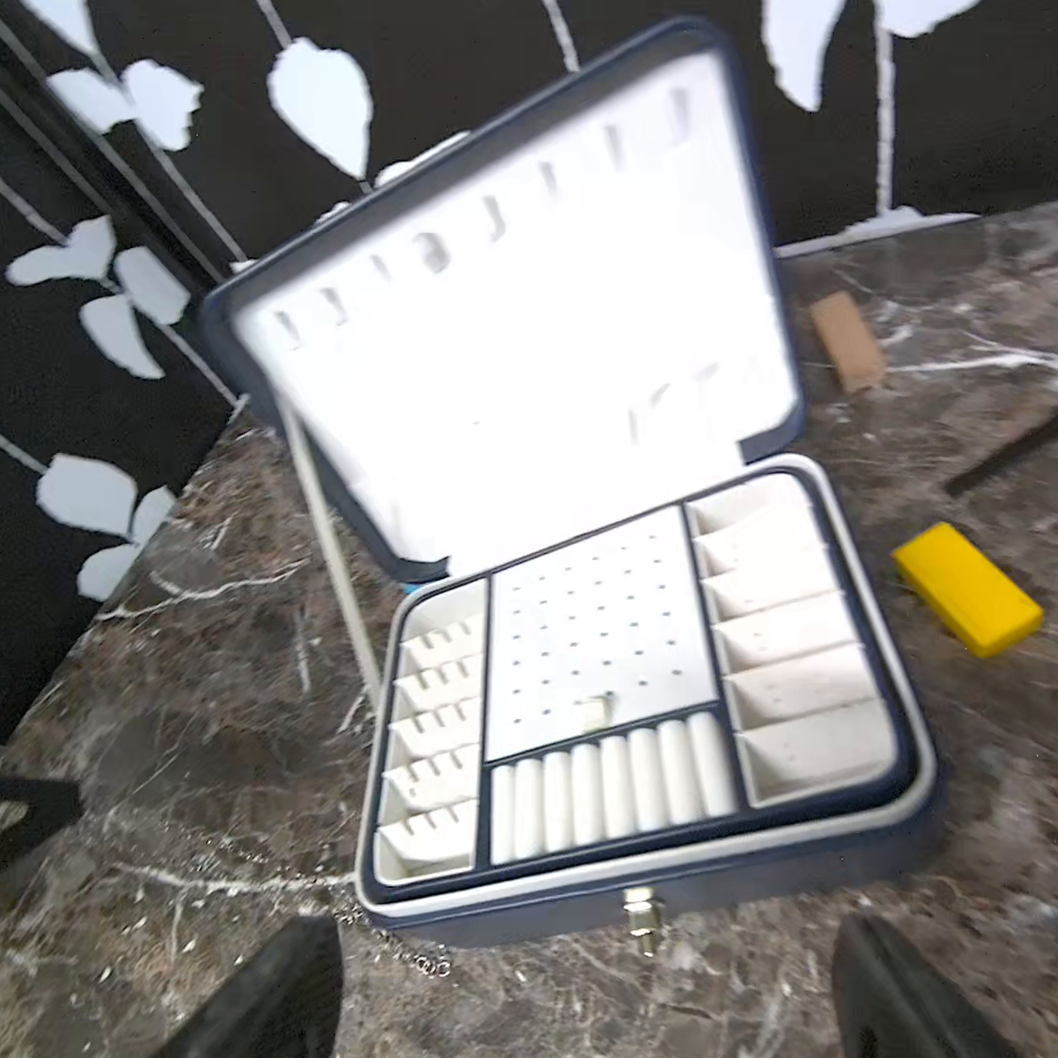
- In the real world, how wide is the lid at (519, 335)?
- 9.1 inches
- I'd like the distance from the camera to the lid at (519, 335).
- 11.2 inches
